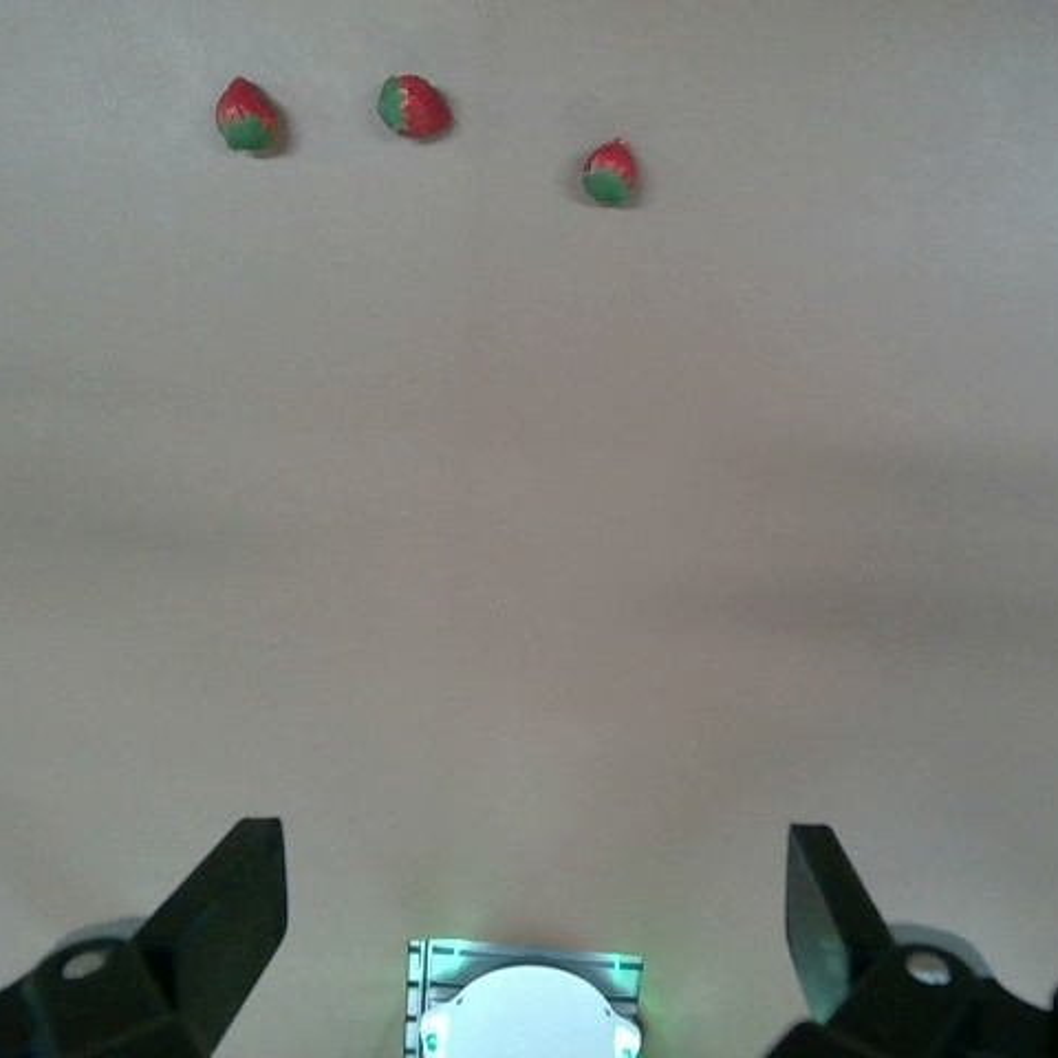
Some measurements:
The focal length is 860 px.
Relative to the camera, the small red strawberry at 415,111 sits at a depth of 47.1 cm.
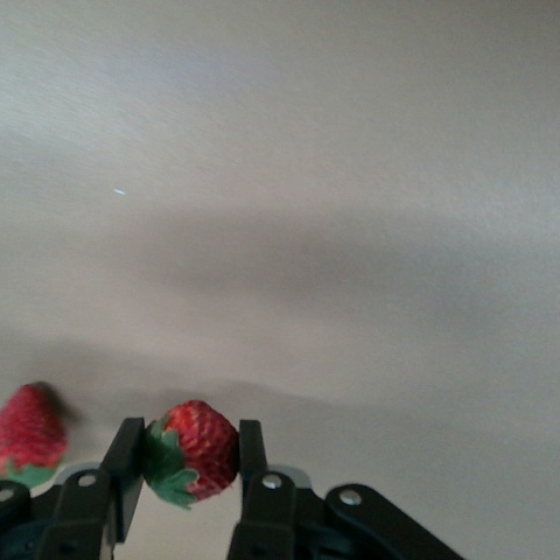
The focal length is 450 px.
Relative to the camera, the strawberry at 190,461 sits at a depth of 13.7 cm.
